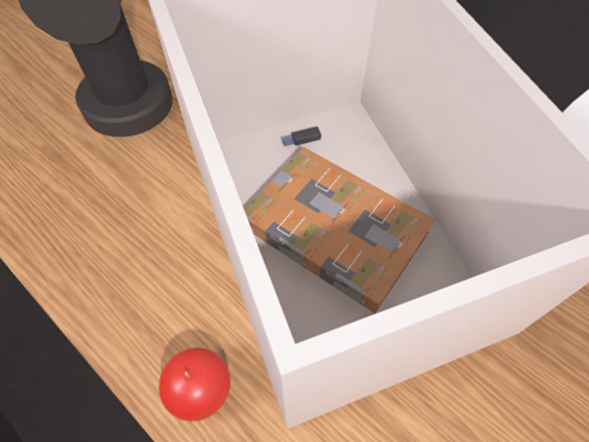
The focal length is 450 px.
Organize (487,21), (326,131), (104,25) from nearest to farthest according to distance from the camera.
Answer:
(104,25) → (326,131) → (487,21)

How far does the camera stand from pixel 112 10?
18.49 inches

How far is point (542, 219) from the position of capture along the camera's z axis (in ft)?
1.200

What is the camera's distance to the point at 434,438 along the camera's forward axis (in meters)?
0.414

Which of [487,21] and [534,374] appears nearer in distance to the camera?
[534,374]

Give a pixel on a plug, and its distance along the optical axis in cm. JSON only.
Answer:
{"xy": [302, 136], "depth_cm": 59.2}

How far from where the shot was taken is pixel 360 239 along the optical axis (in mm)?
492

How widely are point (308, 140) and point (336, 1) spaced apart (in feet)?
0.565

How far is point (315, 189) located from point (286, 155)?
0.087 meters

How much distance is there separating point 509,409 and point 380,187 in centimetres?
28.0

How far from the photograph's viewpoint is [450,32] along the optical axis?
0.407 meters

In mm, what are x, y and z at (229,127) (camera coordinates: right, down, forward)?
(-86, -123, 592)

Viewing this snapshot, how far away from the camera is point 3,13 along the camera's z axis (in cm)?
75.7

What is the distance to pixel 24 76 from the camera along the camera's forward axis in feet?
2.216

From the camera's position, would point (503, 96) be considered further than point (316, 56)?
No

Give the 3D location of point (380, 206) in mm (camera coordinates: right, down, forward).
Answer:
(100, -17, 515)

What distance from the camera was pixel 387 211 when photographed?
0.512 m

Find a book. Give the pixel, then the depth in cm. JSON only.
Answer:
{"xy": [338, 227], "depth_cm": 50.0}

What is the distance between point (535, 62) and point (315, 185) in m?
1.660
